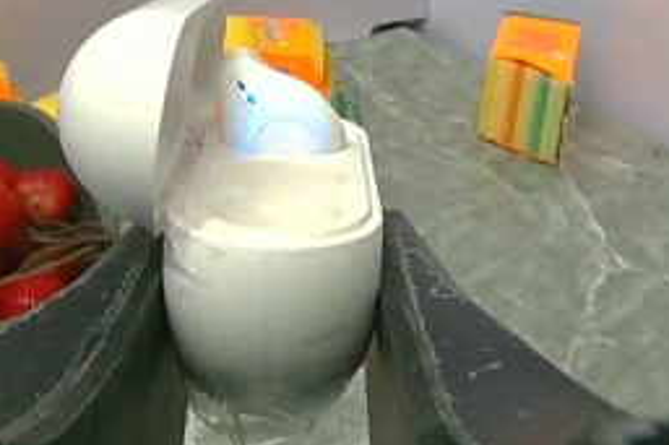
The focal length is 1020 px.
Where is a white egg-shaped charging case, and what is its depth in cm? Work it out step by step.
Position in the image: (269, 232)
Opposite edges: (139, 9), (348, 384)
Apparent span = √((348 - 139)² + (384 - 9)²) = 429 px
True span ≈ 4.7 cm
Depth = focal length × true span / apparent span = 1020 × 4.7 / 429 = 11.2 cm
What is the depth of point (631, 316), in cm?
64.1
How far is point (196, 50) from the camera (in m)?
0.119
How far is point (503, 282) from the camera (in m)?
0.665
